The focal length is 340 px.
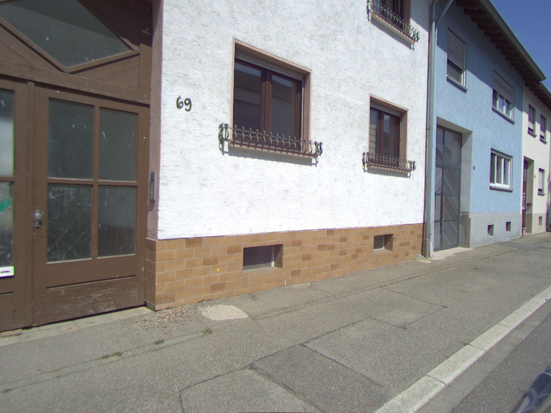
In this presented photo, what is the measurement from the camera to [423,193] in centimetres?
841

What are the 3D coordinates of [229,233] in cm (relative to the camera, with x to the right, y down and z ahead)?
(-63, 35, 472)

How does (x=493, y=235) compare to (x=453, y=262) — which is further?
(x=493, y=235)

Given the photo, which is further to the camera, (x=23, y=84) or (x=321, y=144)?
(x=321, y=144)

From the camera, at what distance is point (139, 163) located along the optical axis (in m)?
4.15

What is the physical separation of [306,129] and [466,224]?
7.74 meters

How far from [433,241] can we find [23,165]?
8376mm

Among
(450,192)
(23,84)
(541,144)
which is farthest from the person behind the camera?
(541,144)

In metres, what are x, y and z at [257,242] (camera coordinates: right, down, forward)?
(-0.26, 0.51, 5.02)

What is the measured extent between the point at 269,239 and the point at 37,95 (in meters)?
3.26

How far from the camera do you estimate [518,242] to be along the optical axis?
12.1 meters

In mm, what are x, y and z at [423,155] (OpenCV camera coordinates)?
(3639, -1220, 8365)

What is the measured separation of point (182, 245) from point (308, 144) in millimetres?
2699

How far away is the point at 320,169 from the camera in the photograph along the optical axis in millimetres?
5875

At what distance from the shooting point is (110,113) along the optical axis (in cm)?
390

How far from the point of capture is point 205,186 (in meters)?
4.42

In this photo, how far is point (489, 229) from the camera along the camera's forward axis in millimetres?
11682

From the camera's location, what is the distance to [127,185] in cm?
407

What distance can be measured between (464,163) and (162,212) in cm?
1019

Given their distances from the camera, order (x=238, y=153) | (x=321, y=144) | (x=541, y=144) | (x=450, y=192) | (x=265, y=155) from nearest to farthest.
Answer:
(x=238, y=153) → (x=265, y=155) → (x=321, y=144) → (x=450, y=192) → (x=541, y=144)

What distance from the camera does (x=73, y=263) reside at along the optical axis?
22.4 ft

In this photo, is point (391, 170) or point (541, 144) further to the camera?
point (541, 144)

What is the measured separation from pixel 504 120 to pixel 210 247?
42.7 ft
